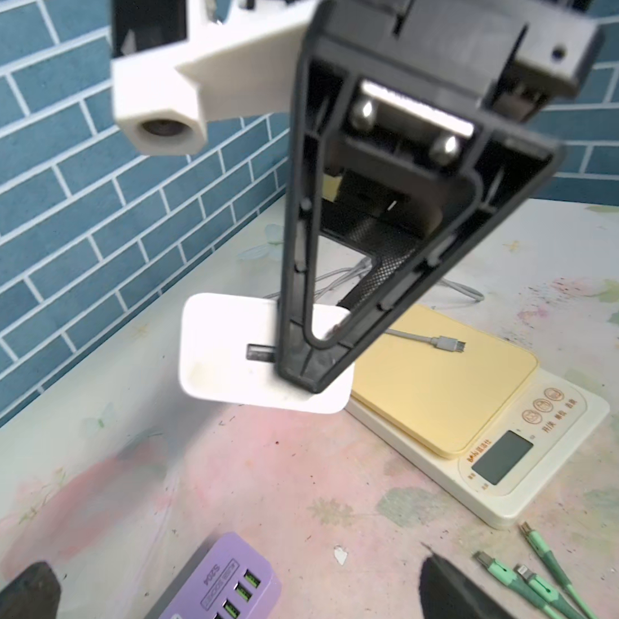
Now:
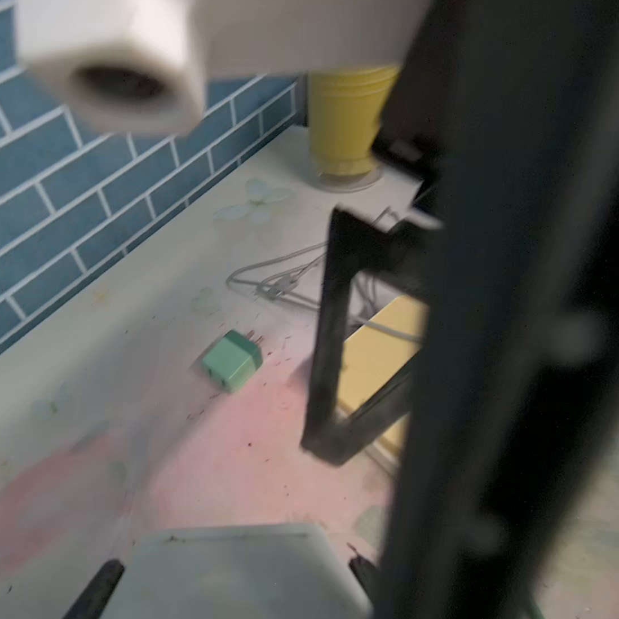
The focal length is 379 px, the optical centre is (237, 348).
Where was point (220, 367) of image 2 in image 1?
hidden
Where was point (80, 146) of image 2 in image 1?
[124, 205]
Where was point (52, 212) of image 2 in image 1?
[100, 260]
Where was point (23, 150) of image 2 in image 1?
[80, 210]
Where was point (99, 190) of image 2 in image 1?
[139, 240]
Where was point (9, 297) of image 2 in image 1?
[64, 332]
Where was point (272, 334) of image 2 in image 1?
hidden
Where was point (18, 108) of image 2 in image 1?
[76, 178]
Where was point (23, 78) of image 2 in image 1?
[83, 153]
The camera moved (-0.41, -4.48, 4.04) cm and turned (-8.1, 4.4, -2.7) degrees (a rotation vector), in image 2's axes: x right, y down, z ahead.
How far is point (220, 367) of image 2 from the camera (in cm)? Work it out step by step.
Same point in image 1: hidden, so can't triangulate
Depth ≈ 35.1 cm
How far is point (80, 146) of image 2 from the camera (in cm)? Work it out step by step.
Same point in image 1: (124, 205)
Lens distortion: small, but non-square pixels can throw off triangulation
Depth ≈ 41.9 cm
